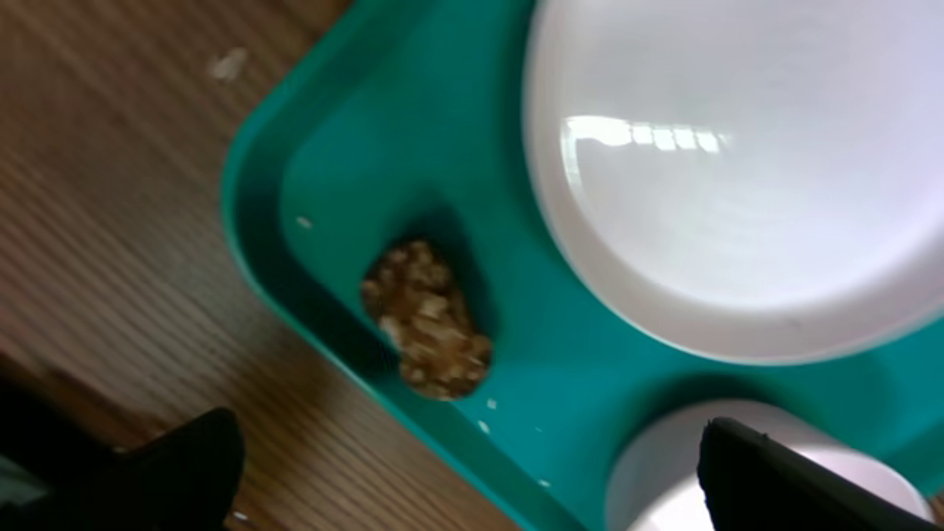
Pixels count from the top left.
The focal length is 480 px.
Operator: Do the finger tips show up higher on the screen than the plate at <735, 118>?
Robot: no
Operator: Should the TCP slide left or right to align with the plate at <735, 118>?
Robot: right
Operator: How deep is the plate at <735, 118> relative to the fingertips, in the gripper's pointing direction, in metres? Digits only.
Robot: 0.103
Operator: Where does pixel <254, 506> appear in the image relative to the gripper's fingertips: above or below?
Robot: below
